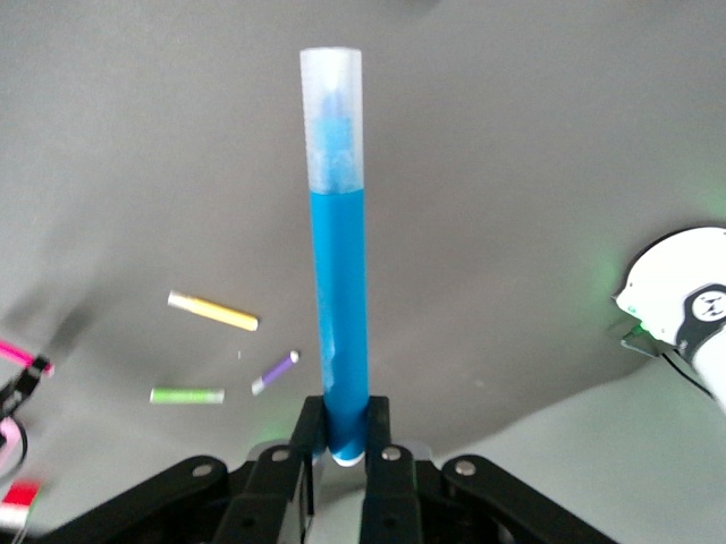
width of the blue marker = 0.6 in
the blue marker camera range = 4.7 in
